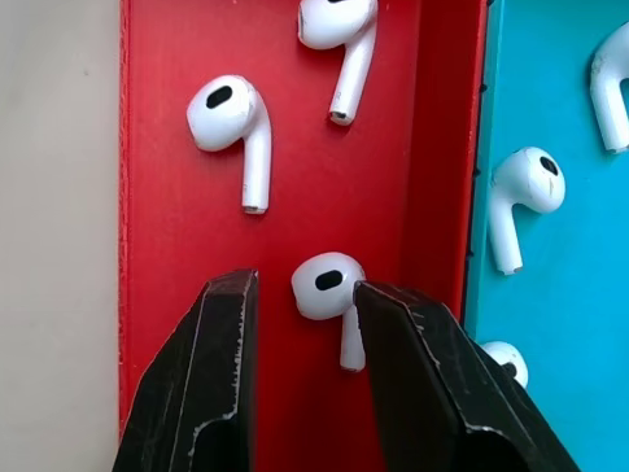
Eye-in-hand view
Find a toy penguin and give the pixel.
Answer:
I can't see the toy penguin here.
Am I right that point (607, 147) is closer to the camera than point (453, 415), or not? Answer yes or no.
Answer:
No.
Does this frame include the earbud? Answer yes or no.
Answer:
Yes.
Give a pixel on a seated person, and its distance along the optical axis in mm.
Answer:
I don't see a seated person.
